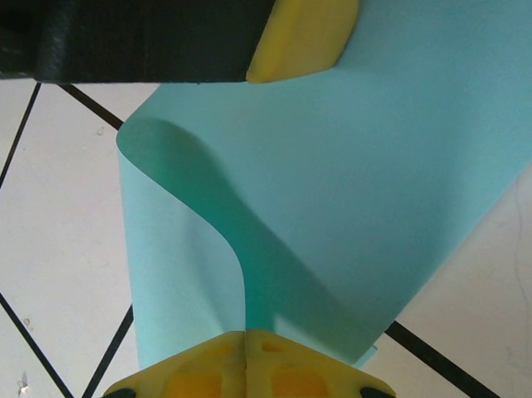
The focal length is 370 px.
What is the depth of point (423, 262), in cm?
8.3
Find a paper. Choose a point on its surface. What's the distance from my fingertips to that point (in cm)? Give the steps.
Where the fingertips would meet: pixel (244, 351), depth ≈ 9.3 cm
Paper: pixel (344, 178), depth ≈ 9.1 cm
Forward = object depth − fingertip depth = 9.1 − 9.3 = -0.2 cm
Right of the fingertips ≈ 2.5 cm
Down from the fingertips ≈ -4.4 cm
Total distance = √(forward² + right² + down²) = √((-0.2)² + 2.5² + (-4.4)²) = 5.1 cm
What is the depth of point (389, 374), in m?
0.086
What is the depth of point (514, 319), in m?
0.075
